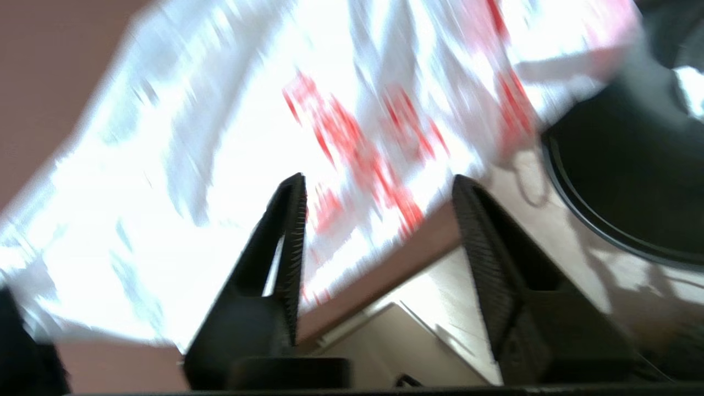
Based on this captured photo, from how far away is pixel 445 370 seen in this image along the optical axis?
4.261 ft

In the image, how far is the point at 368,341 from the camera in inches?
55.11
